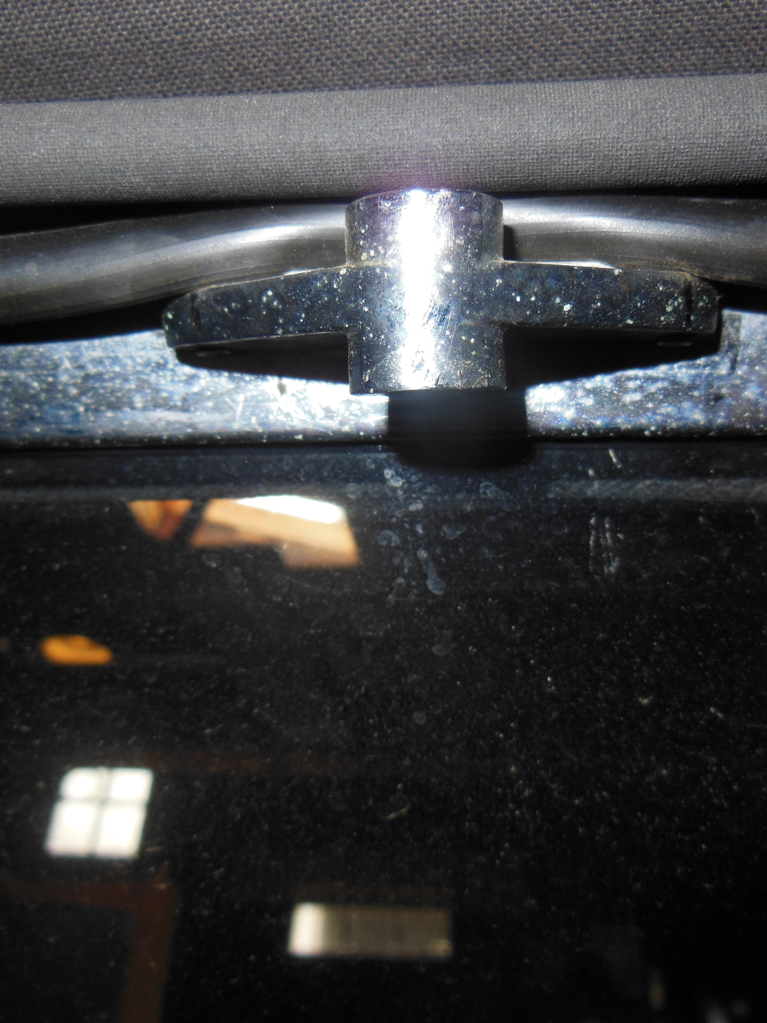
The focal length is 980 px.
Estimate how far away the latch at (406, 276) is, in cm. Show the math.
Edge pixels: (165, 311), (717, 311)
True size ≈ 6.8 cm
Size in the image = 717 - 165 = 552 px
Distance = focal length × true size / size in the image = 980 × 6.8 / 552 = 12.1 cm
